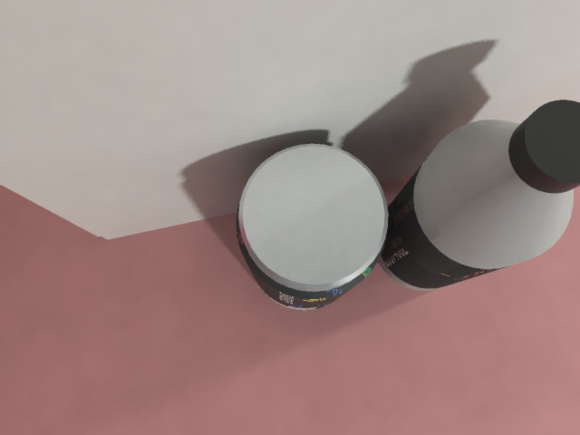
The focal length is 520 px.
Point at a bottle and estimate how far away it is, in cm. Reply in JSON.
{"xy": [486, 198], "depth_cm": 20.6}
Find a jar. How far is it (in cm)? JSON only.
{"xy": [311, 225], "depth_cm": 23.2}
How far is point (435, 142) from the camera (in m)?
0.314
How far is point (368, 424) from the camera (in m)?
0.340
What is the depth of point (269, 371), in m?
0.346
